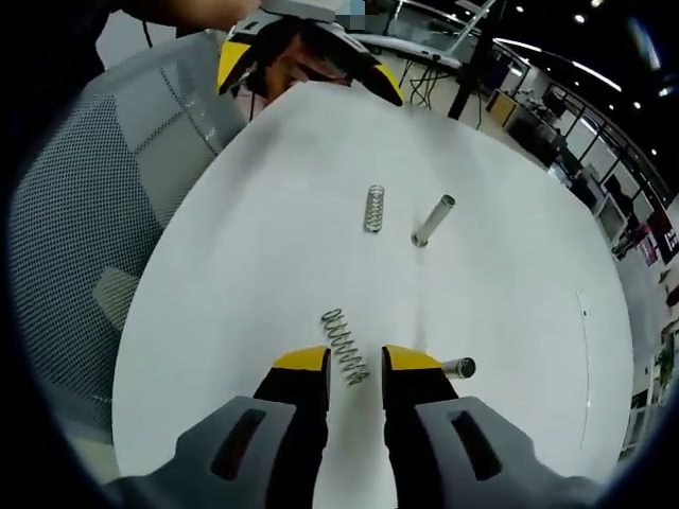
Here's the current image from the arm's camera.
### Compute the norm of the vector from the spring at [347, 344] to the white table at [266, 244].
0.097 m.

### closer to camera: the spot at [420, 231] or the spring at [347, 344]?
The spring at [347, 344].

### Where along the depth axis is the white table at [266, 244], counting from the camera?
0.170 m.

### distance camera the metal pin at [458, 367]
0.091 m.

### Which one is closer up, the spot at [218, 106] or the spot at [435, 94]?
The spot at [218, 106].

